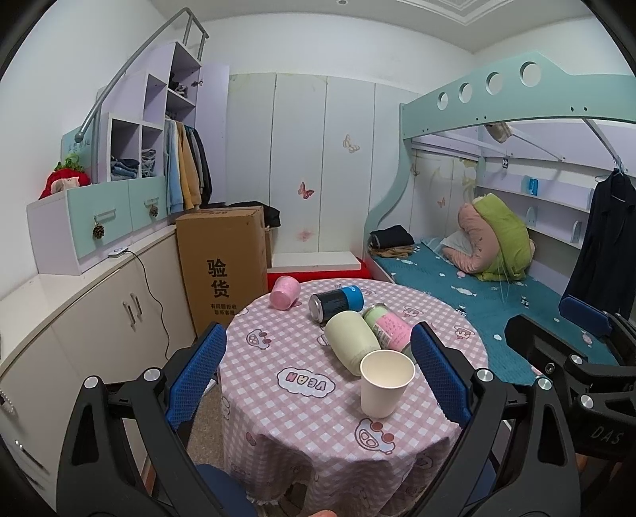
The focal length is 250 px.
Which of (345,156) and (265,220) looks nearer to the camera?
(265,220)

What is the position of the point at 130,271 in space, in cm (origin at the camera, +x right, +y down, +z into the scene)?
(-72.4, 5.8, 73.5)

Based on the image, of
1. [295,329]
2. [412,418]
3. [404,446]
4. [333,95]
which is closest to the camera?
[404,446]

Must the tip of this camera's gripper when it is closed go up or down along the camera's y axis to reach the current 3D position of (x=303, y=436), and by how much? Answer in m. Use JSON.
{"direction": "down", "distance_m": 0.208}

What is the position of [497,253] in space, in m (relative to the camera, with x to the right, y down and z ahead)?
(1.196, -0.019, 1.324)

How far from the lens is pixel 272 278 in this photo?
1.617m

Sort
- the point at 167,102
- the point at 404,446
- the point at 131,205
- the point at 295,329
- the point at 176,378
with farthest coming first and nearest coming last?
1. the point at 167,102
2. the point at 131,205
3. the point at 295,329
4. the point at 404,446
5. the point at 176,378

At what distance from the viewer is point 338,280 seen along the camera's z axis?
2.484ft

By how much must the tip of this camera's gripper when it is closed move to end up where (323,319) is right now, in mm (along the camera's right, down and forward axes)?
(10, 102, 383)

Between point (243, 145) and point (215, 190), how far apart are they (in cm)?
40.1

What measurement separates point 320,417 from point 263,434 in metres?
0.086

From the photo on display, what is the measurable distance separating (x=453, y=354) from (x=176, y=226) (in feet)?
4.297

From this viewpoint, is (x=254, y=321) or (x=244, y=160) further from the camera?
(x=244, y=160)

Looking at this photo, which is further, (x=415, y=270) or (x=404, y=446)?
(x=415, y=270)

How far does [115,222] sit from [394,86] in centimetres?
216.3

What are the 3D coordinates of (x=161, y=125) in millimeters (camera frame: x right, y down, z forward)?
(-898, -744, 1026)

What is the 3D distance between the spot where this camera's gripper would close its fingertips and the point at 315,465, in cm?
26.5

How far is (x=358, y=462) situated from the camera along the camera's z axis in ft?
0.744

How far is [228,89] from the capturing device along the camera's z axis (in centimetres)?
149.5

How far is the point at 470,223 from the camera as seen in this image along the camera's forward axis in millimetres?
1542

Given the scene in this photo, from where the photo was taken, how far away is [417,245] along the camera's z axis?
205.9cm

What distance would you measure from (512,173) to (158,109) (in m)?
2.637

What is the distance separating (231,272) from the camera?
4.029 ft

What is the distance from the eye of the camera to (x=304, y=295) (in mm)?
660

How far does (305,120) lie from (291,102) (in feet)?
0.630

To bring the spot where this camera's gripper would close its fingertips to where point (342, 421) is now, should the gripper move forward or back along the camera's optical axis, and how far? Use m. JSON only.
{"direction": "forward", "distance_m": 0.159}

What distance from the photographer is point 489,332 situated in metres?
0.866
